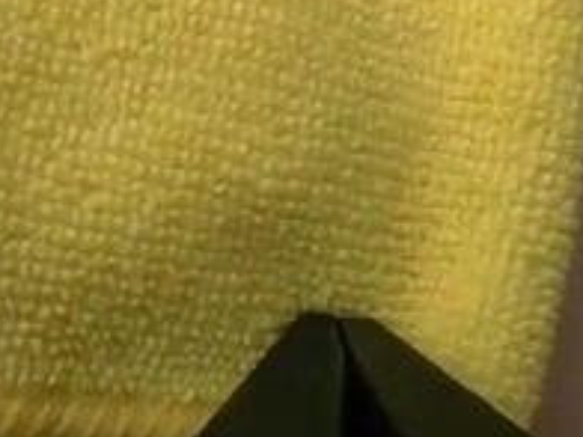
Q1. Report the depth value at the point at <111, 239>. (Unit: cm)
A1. About 9.8 cm.

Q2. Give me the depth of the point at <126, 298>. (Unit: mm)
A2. The depth is 99 mm.

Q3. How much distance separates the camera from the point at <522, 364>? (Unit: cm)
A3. The depth is 10.7 cm.

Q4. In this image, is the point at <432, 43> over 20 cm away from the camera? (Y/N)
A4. N

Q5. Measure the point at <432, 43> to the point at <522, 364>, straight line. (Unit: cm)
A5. approx 3.6 cm

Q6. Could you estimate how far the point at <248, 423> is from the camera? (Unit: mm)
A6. I'd estimate 77 mm.

